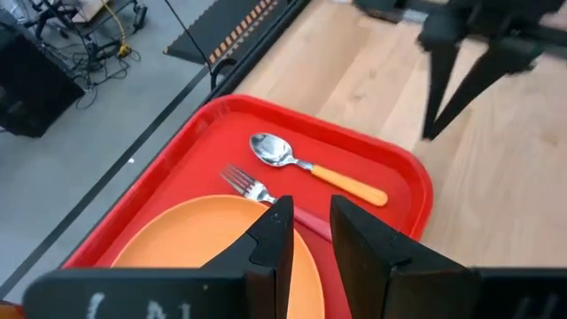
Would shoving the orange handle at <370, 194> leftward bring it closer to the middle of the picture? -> yes
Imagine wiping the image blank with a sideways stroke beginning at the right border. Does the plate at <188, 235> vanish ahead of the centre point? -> no
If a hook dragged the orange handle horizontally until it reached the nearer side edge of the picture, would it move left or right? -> right
